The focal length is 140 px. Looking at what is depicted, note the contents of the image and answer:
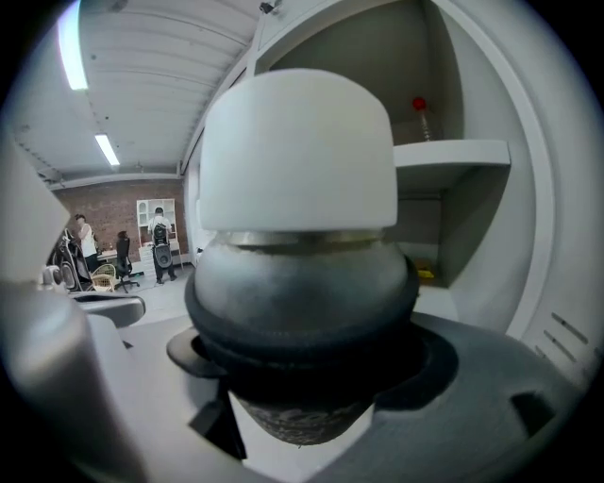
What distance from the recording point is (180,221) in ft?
10.138

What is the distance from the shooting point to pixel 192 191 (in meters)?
2.755

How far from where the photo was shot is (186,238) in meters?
3.210

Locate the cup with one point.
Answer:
(303, 282)

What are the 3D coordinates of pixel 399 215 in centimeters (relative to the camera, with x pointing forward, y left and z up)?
(39.3, -29.7, 6.8)

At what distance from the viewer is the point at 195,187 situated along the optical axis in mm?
2809

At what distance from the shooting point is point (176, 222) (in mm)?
3030

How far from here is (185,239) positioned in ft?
10.496

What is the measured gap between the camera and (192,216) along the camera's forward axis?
2.802 m

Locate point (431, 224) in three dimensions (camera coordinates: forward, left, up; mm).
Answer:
(332, -371, 39)

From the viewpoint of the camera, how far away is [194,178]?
109.05 inches
